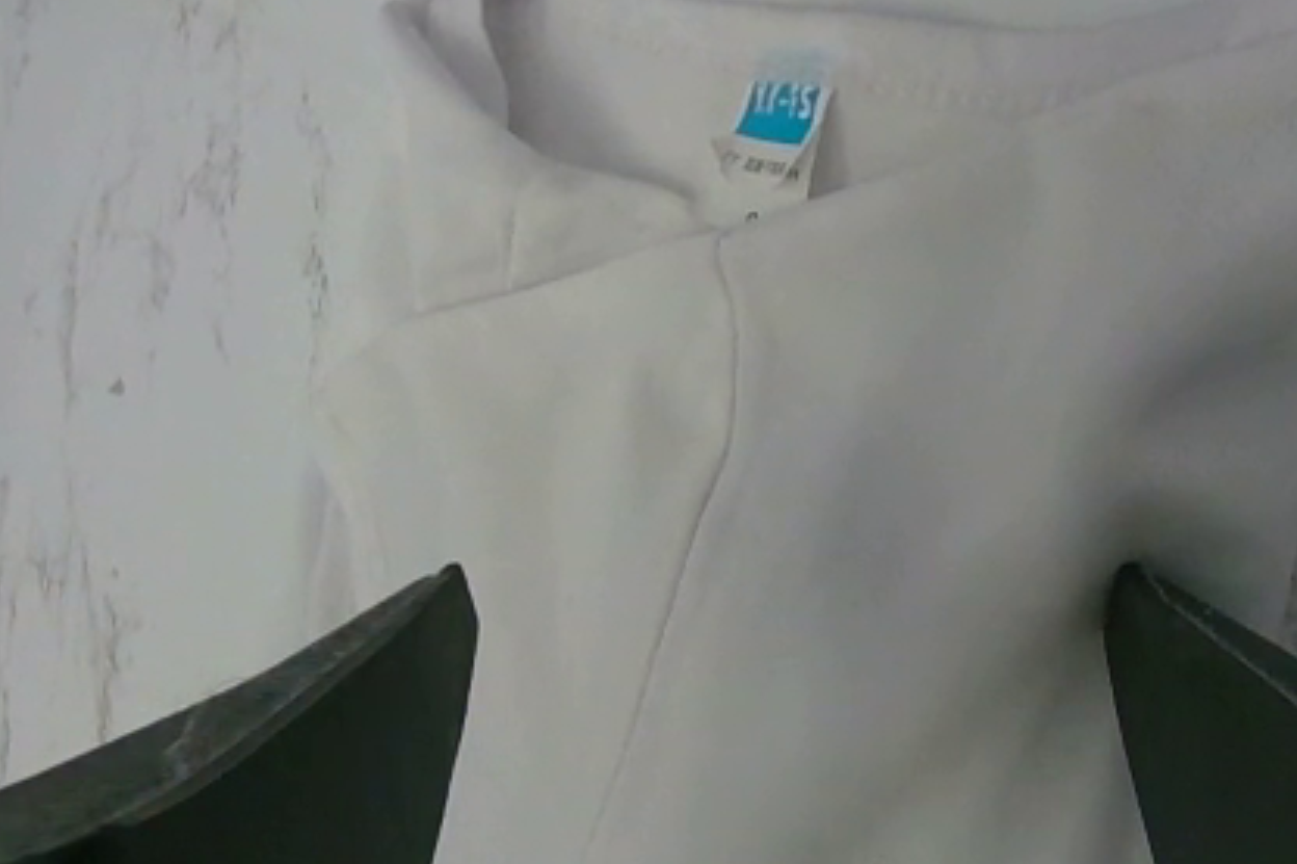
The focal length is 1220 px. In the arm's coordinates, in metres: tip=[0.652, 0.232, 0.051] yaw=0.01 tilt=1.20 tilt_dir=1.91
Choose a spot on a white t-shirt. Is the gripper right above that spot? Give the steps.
White t-shirt: at (793, 491)
Going straight down, the gripper lands at: (910, 613)
Offset right in the image: about -0.020 m
Offset up in the image: about 0.019 m
Image right, in the arm's axes = (cos(yaw), sin(yaw)) = (cos(0.01), sin(0.01)) = (1.000, 0.010)
Image up, in the arm's axes = (-sin(yaw), cos(yaw)) = (-0.010, 1.000)
Move = offset right * image right + offset up * image up = -0.020 * (1.000, 0.010) + 0.019 * (-0.010, 1.000) = (-0.020, 0.019) m
Target = tip + move = (0.652, 0.232) + (-0.020, 0.019) = (0.632, 0.251) m
Length of the move = sqrt((-0.020)^2 + 0.019^2) = 0.028 m
Lined up (within 0.02 m)? 0.028 >= 0.02, so no
